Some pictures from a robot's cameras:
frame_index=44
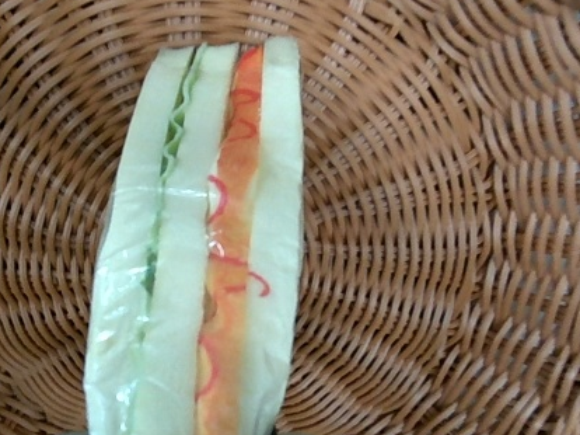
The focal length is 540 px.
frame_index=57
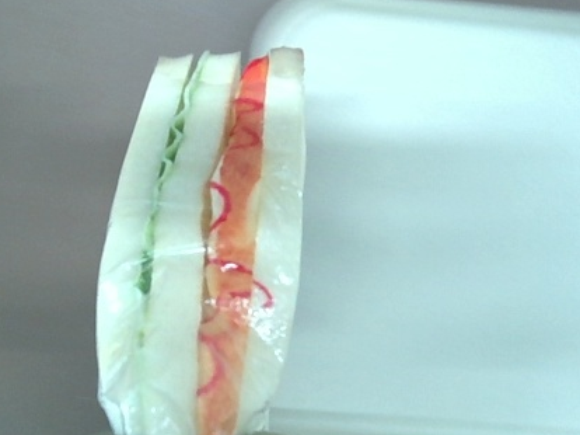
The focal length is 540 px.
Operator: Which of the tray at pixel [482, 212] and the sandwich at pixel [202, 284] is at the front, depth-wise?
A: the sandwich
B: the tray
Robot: A: the sandwich
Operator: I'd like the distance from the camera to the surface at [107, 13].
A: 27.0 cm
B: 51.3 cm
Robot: A: 27.0 cm
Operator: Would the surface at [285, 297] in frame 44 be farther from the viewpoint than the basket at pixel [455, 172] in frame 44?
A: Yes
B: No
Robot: B: No
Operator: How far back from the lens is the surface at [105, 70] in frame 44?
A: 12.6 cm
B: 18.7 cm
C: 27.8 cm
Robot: B: 18.7 cm
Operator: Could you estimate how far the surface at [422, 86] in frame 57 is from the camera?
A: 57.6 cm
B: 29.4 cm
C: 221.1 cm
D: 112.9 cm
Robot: B: 29.4 cm
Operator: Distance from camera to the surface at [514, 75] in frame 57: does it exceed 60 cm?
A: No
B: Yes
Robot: A: No
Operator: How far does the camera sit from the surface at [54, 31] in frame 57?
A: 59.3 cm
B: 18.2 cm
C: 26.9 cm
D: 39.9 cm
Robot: C: 26.9 cm
